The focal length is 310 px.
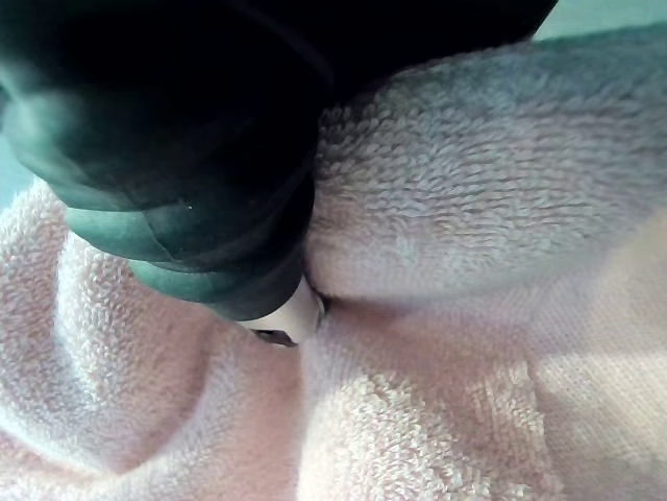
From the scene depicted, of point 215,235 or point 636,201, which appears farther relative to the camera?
point 636,201

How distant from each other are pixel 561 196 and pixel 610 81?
0.03 metres

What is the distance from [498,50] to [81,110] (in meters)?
0.08

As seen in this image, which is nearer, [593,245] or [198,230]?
[198,230]

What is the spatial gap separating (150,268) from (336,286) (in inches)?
1.70

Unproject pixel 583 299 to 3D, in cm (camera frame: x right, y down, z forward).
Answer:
(7.5, 1.0, 9.3)

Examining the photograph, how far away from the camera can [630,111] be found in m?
0.07

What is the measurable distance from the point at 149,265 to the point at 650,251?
0.446 ft

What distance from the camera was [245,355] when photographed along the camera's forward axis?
8.8 centimetres

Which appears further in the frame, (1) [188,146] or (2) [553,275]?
(2) [553,275]

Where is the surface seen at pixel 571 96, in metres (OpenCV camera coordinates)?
(0.056, -0.038, 0.072)

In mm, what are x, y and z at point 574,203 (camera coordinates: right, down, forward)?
(61, -15, 78)

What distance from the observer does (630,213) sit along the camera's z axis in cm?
8.2

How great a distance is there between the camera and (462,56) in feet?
0.22

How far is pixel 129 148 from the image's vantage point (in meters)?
0.05

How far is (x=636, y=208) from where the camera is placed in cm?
8.2

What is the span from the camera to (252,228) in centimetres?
6.1

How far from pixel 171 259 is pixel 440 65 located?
0.07 m

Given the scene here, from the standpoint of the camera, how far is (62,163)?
0.181 feet

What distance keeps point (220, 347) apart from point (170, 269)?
31 millimetres

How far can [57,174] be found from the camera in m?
0.06
